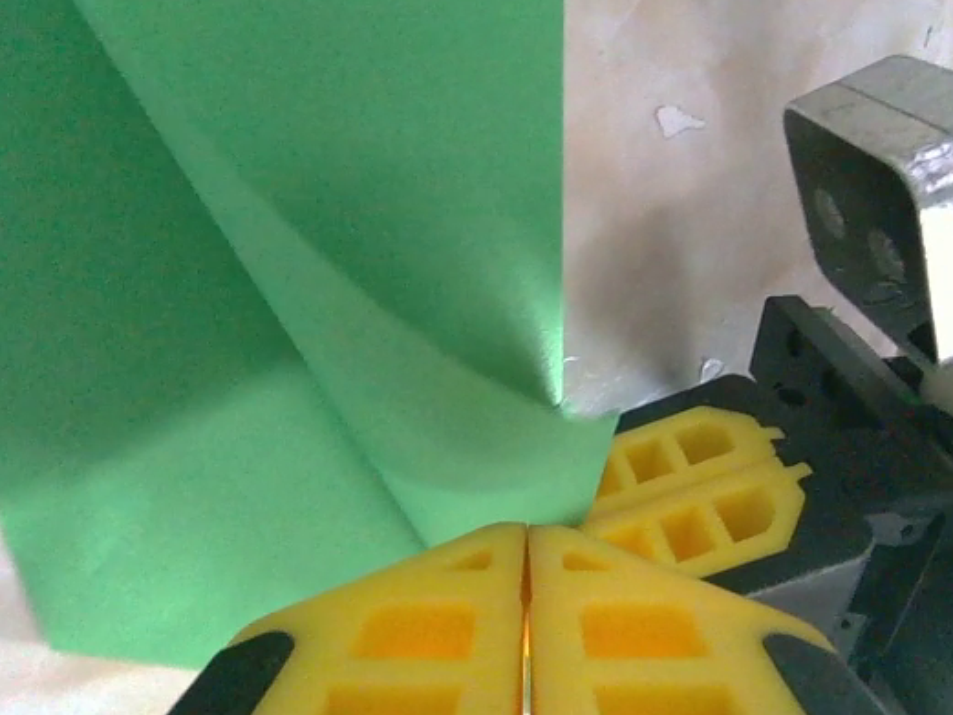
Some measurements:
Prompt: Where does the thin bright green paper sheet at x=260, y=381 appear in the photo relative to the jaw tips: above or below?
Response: above

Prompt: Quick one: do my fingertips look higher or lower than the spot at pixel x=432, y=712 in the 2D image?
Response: higher

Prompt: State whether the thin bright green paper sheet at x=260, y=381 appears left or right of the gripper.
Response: left

